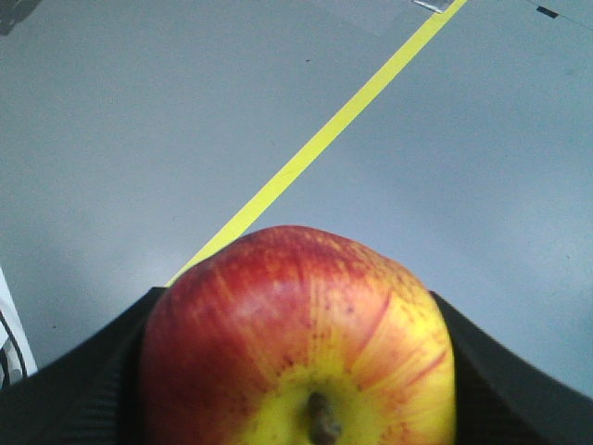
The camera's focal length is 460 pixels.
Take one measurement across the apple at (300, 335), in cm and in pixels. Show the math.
True size ~ 6.0 cm
Edges: (144, 335), (447, 335)
Size in the image = 447 - 144 = 303 px
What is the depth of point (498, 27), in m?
1.478
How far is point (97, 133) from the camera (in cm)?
152.5
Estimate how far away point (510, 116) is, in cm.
132.6
